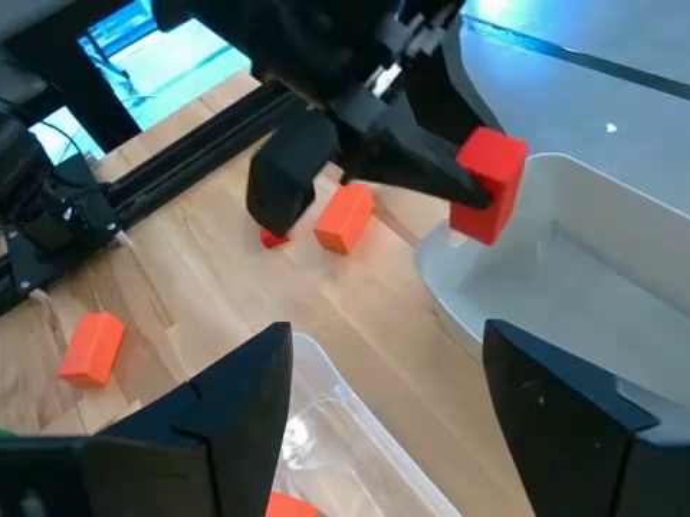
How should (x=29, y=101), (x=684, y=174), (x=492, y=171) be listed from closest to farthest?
(x=492, y=171), (x=29, y=101), (x=684, y=174)

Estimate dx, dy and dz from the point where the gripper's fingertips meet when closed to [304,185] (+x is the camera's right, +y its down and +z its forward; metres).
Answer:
(-0.028, -0.048, 0.077)

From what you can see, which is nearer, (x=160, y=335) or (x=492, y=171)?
(x=492, y=171)

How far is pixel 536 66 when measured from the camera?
191.6cm

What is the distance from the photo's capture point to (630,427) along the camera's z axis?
0.195ft

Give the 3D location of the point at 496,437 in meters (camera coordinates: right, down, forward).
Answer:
(0.100, 0.118, 0.304)

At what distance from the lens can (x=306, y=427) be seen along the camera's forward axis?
1.126 feet

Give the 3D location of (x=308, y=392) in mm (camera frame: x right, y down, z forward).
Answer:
(-28, 104, 360)

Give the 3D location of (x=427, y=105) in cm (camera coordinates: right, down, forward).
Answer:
(4.7, -8.7, 26.5)

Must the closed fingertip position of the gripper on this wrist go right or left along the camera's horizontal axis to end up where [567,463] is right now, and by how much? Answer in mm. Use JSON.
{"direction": "right", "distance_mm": 23}

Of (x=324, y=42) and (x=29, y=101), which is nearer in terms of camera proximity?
(x=324, y=42)

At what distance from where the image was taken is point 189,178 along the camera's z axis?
0.561m

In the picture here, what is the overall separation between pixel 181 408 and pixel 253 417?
13 millimetres

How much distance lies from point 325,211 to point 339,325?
0.357 ft

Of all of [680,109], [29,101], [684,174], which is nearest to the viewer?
[29,101]

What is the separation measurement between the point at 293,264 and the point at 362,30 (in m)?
0.270

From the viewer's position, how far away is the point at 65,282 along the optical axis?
518mm

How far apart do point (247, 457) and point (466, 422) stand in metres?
0.273

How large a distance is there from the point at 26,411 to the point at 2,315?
0.484 ft

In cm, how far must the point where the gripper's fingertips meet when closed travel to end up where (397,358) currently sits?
25.6

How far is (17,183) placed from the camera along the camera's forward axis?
0.440 m

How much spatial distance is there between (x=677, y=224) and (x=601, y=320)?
0.086 metres

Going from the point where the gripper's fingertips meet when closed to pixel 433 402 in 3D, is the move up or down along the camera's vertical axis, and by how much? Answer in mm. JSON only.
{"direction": "down", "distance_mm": 83}

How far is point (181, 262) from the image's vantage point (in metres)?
0.487

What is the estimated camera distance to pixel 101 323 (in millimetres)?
423

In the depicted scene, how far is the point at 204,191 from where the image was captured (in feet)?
1.806

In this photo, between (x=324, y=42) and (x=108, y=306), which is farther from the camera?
(x=108, y=306)
